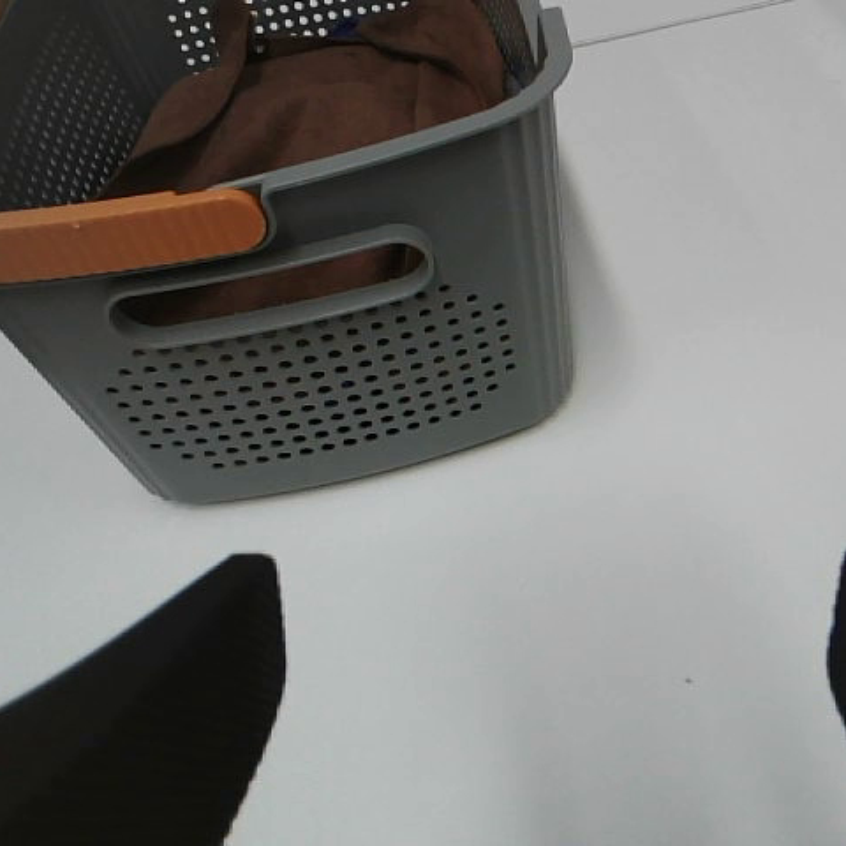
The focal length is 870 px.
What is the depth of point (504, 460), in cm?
44.2
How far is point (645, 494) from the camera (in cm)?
42.2
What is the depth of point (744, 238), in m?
0.53
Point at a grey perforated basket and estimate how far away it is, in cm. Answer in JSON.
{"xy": [330, 379], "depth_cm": 37.2}
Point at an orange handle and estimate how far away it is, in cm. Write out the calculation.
Location: (129, 231)
Endpoints: (124, 198), (133, 270)
Size in the image = sqrt((133 - 124)**2 + (270 - 198)**2) = 73 px
Real size ~ 2.4 cm
Distance from the camera = focal length * real size / size in the image = 870 * 2.4 / 73 = 28.6 cm
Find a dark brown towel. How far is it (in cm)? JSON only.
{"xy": [330, 97], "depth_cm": 45.2}
